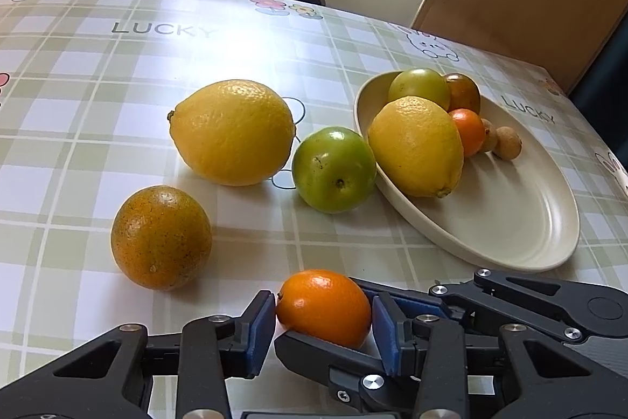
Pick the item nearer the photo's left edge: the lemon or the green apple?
The lemon.
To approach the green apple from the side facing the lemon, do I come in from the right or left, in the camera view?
Left.
